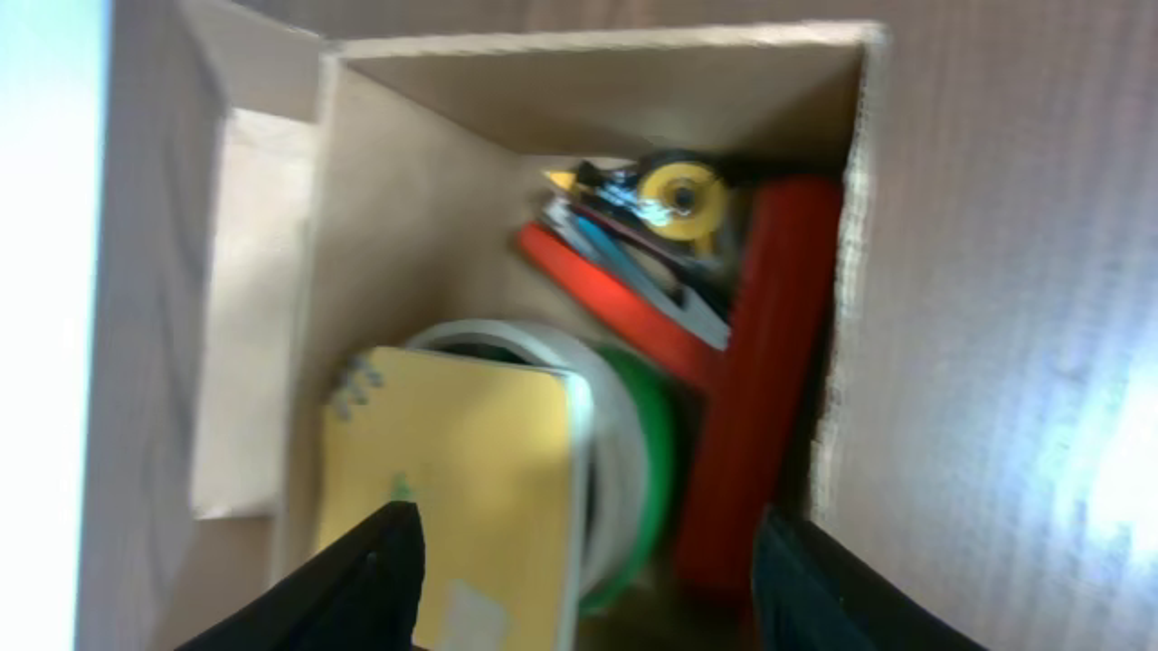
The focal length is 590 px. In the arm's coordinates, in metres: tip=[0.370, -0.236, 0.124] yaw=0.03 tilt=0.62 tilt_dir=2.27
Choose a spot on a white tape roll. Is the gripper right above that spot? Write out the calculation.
White tape roll: at (540, 344)
Going straight down, the gripper lands at: (702, 443)
Gap right in the picture ~ -0.035 m
Gap up in the picture ~ 0.030 m
Picture right, in the arm's axes = (cos(yaw), sin(yaw)) = (cos(0.03), sin(0.03)) = (1.000, 0.030)
Picture up, in the arm's axes = (-sin(yaw), cos(yaw)) = (-0.030, 1.000)
Move = gap right * picture right + gap up * picture up = -0.035 * (1.000, 0.030) + 0.030 * (-0.030, 1.000) = (-0.036, 0.029) m
New position = tip + move = (0.370, -0.236) + (-0.036, 0.029) = (0.334, -0.207) m
Length of the move = sqrt((-0.036)**2 + 0.029**2) = 0.046 m
Lined up (within 0.02 m)? 0.046 >= 0.02, so no
